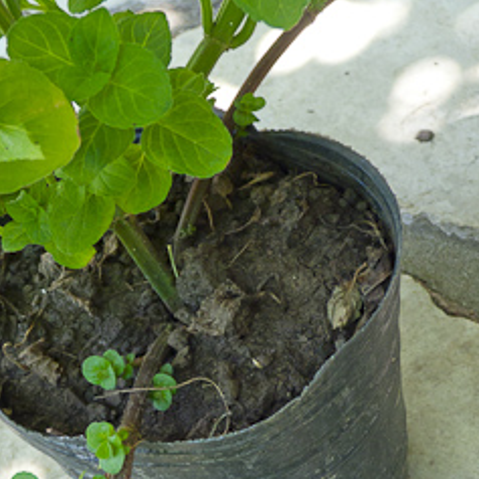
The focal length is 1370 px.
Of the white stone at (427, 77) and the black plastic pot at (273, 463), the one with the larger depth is the white stone.
